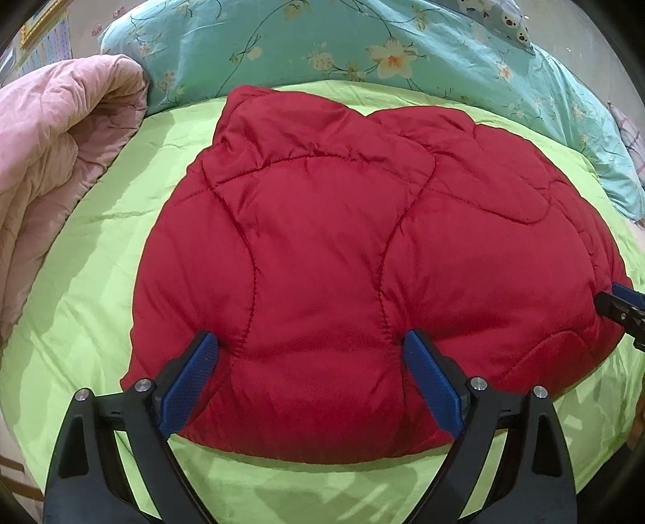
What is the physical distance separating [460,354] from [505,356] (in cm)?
2.4

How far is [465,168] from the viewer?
13.7 cm

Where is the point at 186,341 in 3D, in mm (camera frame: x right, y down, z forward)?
(-57, 36, 100)

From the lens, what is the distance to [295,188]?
12.4 centimetres

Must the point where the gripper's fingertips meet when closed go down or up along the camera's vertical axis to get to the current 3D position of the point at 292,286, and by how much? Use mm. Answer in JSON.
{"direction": "up", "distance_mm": 25}

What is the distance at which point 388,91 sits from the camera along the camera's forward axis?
41.4 centimetres

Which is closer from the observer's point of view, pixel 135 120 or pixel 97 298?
pixel 97 298

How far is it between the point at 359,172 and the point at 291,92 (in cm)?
13.7

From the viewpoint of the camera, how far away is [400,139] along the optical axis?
0.165 m

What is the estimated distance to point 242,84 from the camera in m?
0.415

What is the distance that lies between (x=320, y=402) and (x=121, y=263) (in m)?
0.251

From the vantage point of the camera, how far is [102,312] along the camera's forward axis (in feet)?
0.580

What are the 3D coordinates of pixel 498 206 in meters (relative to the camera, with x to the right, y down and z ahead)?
(0.109, -0.033, 0.111)

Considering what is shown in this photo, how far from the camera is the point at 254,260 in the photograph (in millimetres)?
110

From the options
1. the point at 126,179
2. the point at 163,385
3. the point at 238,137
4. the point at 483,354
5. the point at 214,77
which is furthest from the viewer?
the point at 214,77

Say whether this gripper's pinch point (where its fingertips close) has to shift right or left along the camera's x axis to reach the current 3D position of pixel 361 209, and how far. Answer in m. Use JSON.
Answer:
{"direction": "right", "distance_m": 0.024}

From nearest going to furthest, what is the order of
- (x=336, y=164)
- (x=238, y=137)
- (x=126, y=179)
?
(x=336, y=164) < (x=238, y=137) < (x=126, y=179)

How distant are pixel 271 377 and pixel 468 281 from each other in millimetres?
93

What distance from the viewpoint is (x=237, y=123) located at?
178mm

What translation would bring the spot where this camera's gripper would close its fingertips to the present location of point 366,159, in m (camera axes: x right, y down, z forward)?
(0.037, -0.102, 0.018)

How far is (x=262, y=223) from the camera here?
0.115m

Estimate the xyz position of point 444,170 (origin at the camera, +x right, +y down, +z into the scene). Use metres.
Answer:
(0.087, -0.060, 0.136)

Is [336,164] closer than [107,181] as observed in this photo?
Yes

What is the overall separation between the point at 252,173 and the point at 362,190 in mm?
66

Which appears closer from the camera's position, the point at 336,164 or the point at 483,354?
the point at 483,354

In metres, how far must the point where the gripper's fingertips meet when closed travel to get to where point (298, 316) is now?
0.034

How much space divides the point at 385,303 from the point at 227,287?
6.8 centimetres
